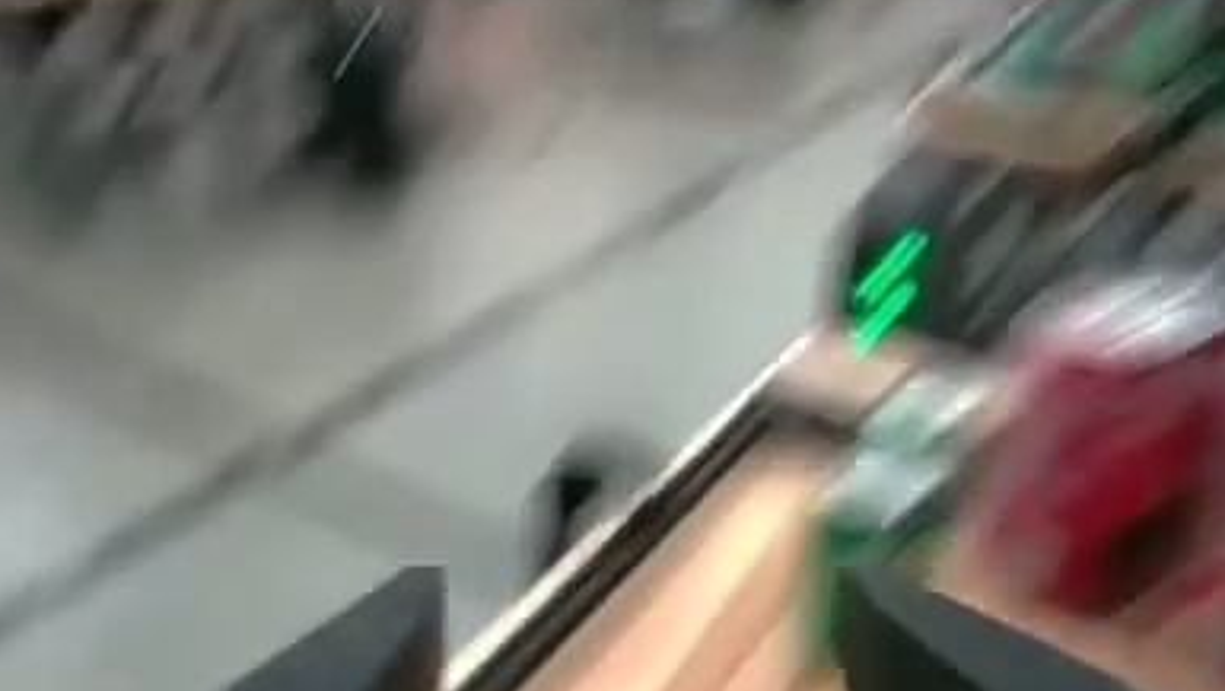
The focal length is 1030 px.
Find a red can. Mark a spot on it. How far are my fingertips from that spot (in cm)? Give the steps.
Where the fingertips would meet: pixel (652, 616), depth ≈ 11.0 cm
Red can: pixel (1127, 348), depth ≈ 33.9 cm
Ahead = object depth - fingertip depth = 33.9 - 11.0 = 22.9 cm
Right of the fingertips ≈ 17.9 cm
Down from the fingertips ≈ -4.8 cm
Straight-line distance = sqrt(ahead^2 + right^2 + down^2) = sqrt(22.9^2 + 17.9^2 + (-4.8)^2) = 29.5 cm
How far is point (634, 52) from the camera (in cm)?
525.4
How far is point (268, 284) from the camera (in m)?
3.031
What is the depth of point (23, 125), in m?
3.050
